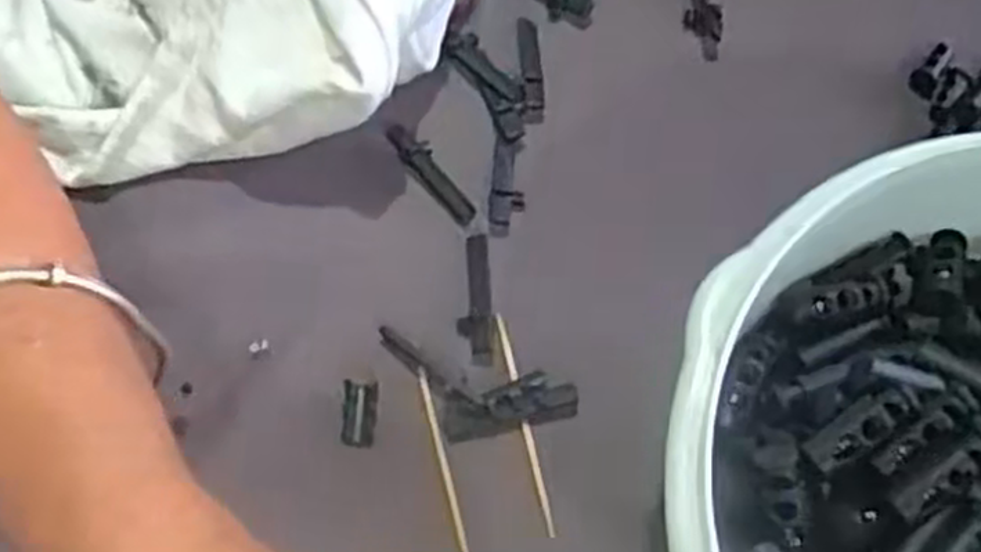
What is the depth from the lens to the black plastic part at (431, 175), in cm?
30.6
